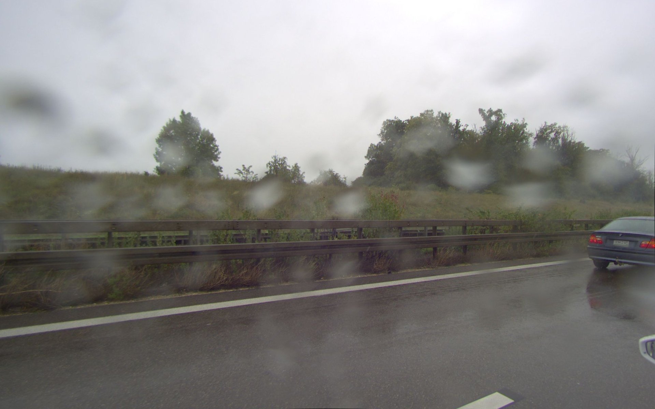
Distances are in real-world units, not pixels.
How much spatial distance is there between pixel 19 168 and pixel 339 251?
34368 millimetres

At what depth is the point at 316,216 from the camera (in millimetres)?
8276

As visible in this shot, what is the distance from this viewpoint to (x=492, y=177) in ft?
243

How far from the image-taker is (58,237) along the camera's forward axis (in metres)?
7.11

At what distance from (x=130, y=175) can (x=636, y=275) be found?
36791 millimetres

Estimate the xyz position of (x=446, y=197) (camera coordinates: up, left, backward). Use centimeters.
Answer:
(139, -1740, -5025)

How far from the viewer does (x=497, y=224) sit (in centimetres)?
1297

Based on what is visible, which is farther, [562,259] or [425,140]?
[425,140]

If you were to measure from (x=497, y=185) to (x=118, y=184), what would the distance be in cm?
7591

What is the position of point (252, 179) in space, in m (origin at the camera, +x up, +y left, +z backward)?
(3.16, 9.19, -40.02)

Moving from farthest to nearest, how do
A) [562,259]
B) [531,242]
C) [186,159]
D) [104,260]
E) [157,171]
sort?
[186,159] > [157,171] > [531,242] > [562,259] > [104,260]

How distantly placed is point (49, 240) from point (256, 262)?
12.7ft

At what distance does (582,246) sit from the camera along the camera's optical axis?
8.66 metres

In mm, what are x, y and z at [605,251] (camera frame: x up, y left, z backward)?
(-1037, -6768, -8249)

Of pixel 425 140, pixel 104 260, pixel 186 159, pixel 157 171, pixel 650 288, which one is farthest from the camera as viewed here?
pixel 425 140

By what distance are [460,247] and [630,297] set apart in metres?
4.04

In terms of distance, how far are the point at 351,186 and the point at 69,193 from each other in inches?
1227

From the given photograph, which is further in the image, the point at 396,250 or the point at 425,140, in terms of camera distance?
the point at 425,140

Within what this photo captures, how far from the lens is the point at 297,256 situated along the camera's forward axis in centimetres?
732

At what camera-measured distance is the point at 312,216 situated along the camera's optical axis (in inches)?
327

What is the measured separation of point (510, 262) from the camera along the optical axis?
9355mm

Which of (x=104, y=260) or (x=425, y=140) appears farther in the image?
(x=425, y=140)

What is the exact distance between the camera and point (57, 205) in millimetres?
24306
